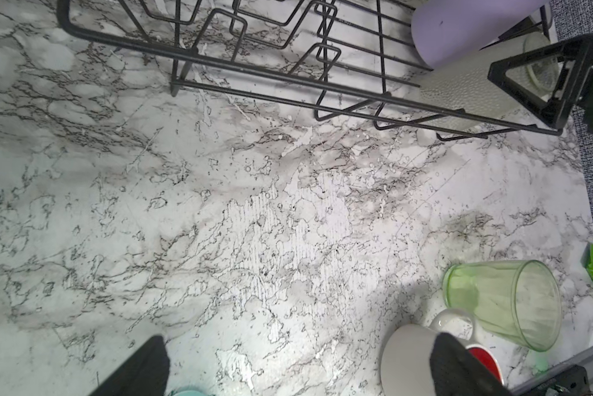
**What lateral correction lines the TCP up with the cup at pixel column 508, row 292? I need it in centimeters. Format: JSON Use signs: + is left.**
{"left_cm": -21.0}

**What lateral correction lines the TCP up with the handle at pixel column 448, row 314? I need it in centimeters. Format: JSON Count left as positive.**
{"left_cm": -16.9}

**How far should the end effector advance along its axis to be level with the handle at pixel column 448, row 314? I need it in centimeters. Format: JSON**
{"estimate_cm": 17.0}

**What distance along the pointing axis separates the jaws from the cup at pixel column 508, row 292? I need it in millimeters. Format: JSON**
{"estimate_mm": 155}

